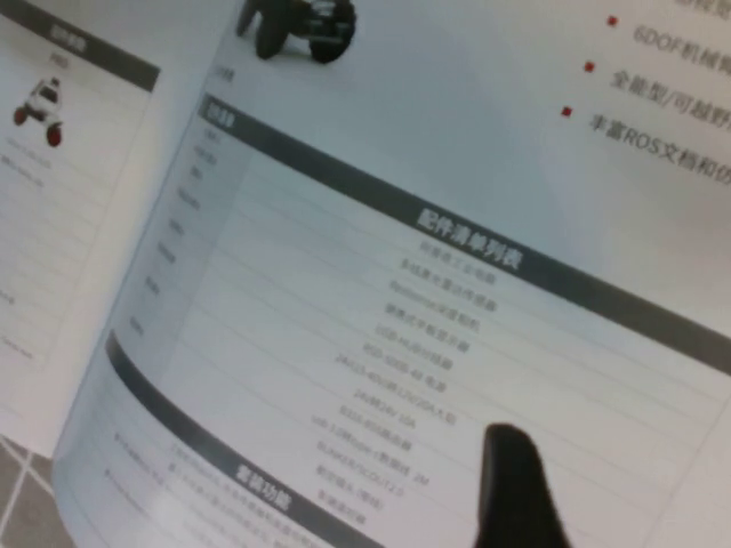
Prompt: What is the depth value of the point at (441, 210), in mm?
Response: Depth: 165 mm.

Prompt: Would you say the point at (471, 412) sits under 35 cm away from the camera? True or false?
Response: True.

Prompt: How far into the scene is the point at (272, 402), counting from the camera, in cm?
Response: Maybe 18.2 cm.

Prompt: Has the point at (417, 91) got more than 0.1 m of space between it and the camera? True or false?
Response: True.

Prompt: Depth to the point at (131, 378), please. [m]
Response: Maybe 0.210 m.

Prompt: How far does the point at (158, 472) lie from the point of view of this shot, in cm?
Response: 20.1 cm.

